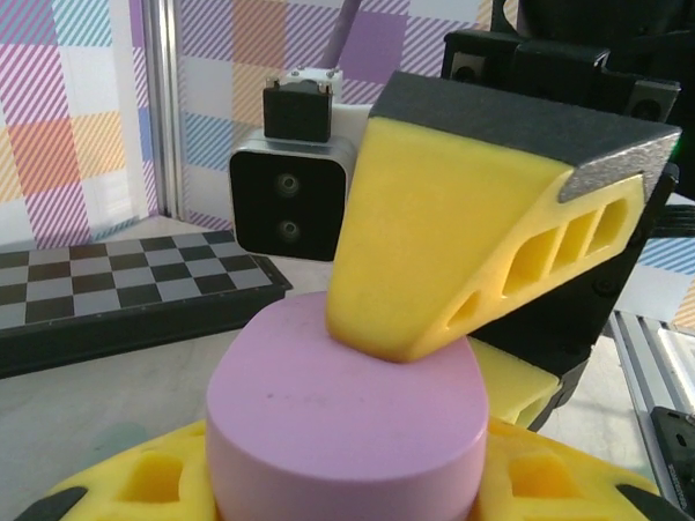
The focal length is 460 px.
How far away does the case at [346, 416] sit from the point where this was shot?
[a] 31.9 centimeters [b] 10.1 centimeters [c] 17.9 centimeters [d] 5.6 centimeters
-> d
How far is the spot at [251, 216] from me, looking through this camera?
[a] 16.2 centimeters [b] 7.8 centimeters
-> a
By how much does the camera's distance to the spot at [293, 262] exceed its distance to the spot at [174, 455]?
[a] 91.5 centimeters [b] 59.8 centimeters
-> b
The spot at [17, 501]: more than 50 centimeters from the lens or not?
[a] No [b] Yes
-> a
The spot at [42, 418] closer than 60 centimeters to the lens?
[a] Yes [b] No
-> a
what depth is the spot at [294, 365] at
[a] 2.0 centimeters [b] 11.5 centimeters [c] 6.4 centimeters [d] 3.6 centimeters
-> c
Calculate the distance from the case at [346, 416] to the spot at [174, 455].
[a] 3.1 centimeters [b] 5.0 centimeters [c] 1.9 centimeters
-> a
